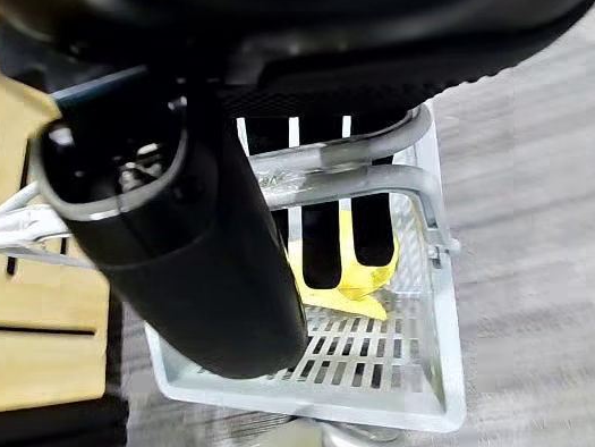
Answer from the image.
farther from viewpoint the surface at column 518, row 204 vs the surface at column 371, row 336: surface at column 518, row 204
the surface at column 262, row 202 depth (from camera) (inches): 2.5
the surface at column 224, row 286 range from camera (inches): 2.4
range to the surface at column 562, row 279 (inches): 21.5
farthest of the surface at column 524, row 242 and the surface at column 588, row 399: surface at column 524, row 242
